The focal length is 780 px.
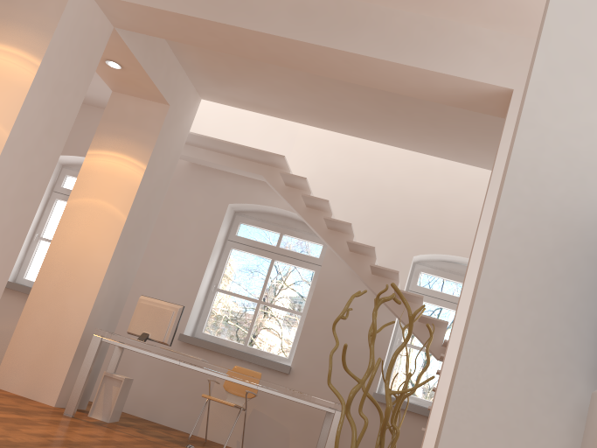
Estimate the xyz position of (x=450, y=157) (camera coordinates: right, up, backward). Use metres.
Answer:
(1.54, 0.67, -7.79)

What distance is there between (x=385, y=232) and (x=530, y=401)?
6787mm

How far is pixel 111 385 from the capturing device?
7198 mm

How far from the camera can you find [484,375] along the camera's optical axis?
2.27 m

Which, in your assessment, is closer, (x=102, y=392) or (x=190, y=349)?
(x=102, y=392)

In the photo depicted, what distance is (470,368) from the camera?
7.50 feet

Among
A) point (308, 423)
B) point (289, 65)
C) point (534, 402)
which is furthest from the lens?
point (308, 423)

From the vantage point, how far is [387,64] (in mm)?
5316

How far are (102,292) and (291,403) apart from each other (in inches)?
101

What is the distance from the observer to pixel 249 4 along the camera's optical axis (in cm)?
552

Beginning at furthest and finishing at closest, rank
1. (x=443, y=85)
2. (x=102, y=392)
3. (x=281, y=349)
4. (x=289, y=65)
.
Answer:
1. (x=281, y=349)
2. (x=102, y=392)
3. (x=289, y=65)
4. (x=443, y=85)

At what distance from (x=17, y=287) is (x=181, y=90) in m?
3.35

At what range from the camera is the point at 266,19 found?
547 cm

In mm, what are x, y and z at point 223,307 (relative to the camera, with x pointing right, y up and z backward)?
(-1070, -1190, -11198)

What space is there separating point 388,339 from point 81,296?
3373 millimetres

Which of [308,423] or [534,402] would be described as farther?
[308,423]

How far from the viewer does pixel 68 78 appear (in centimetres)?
578

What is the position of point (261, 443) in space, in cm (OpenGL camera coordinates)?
(-40, -238, -857)

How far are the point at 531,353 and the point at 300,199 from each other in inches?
250

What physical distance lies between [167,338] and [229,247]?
8.62 feet

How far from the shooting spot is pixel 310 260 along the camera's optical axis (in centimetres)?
938

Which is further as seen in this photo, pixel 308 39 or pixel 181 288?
pixel 181 288

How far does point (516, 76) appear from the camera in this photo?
16.7ft
